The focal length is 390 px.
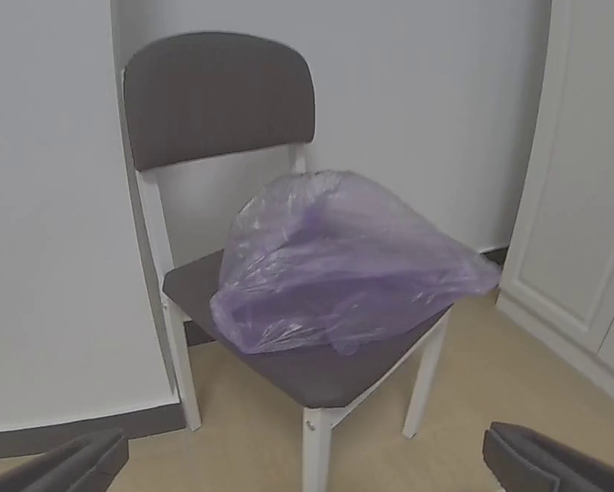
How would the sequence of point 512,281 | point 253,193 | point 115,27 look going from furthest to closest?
1. point 512,281
2. point 253,193
3. point 115,27

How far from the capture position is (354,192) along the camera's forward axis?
1.702ft

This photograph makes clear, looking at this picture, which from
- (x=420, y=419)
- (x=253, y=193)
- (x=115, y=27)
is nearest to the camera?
(x=115, y=27)

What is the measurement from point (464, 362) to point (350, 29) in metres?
0.94

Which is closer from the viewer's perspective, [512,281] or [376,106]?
[376,106]

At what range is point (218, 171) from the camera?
90.0cm

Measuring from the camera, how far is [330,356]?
0.45 m

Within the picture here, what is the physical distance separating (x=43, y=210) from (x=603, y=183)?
47.69 inches

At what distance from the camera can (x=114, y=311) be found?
0.66 meters

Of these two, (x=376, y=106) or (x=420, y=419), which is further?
(x=376, y=106)

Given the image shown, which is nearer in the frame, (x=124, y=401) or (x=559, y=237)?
(x=124, y=401)

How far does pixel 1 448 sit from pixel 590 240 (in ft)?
5.00

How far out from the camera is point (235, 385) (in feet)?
3.12

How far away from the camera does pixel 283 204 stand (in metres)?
0.52

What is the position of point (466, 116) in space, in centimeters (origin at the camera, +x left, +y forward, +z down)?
(-50.3, 113.8, -40.6)

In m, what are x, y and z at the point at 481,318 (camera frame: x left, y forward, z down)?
(-0.580, 1.217, 0.241)

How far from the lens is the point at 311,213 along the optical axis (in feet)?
1.64

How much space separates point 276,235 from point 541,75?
126.3cm

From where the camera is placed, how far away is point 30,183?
0.52 m

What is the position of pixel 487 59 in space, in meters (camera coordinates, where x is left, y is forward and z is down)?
(-0.568, 1.080, -0.581)

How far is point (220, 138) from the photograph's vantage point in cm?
62.6

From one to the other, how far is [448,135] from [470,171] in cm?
17.2

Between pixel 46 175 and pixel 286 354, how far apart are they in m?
0.46
